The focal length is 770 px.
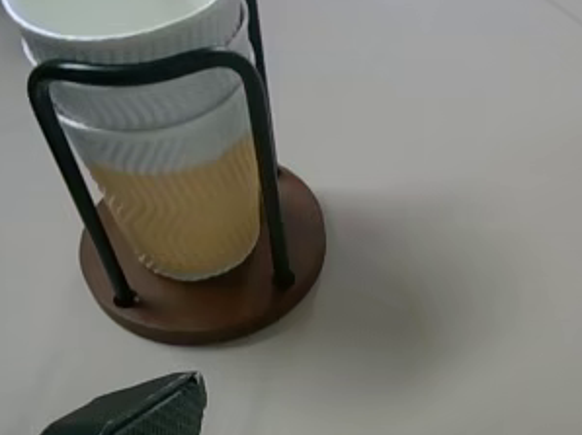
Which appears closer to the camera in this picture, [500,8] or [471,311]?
[471,311]

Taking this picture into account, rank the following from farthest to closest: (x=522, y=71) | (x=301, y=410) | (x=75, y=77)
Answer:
(x=522, y=71) > (x=301, y=410) > (x=75, y=77)

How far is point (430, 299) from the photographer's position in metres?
0.31

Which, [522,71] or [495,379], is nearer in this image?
[495,379]

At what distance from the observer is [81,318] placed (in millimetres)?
323

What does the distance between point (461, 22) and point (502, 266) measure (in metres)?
0.19

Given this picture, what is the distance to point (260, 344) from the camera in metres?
0.30

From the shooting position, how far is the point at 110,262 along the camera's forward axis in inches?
11.72

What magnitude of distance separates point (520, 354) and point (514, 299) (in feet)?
0.09

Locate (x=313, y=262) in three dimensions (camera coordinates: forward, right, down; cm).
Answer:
(32.4, 1.0, 1.9)

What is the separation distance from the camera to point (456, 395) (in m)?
0.28

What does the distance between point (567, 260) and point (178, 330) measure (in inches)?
6.50

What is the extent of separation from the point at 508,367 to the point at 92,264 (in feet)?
0.58

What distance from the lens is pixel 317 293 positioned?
32.1 centimetres

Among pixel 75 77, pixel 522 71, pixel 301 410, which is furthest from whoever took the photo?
pixel 522 71

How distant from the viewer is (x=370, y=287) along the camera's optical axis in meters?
0.32

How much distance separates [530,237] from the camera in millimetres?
334

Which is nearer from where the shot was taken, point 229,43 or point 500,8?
point 229,43

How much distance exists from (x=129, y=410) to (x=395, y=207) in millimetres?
278

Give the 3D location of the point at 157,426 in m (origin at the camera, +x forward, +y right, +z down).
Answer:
(0.085, -0.015, 0.023)

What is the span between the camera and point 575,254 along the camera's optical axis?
12.78 inches

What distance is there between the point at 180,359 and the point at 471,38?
255mm

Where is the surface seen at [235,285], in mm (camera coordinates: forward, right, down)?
(316, -22, 28)
